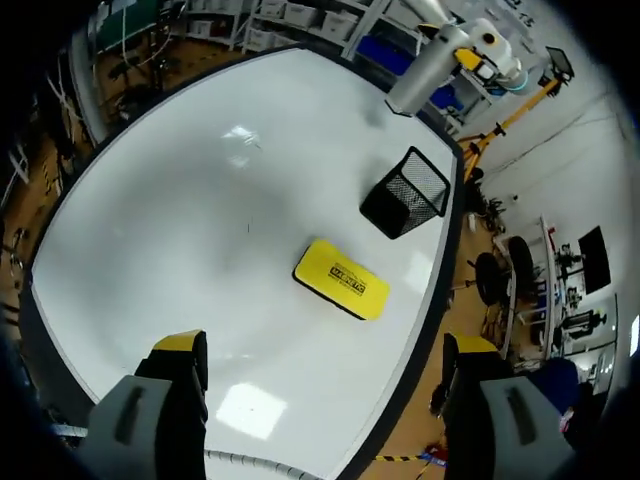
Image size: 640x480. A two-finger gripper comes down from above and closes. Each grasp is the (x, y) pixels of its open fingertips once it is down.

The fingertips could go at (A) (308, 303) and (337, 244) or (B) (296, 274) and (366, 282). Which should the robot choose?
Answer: A

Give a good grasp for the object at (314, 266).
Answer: [[330, 321], [356, 254]]

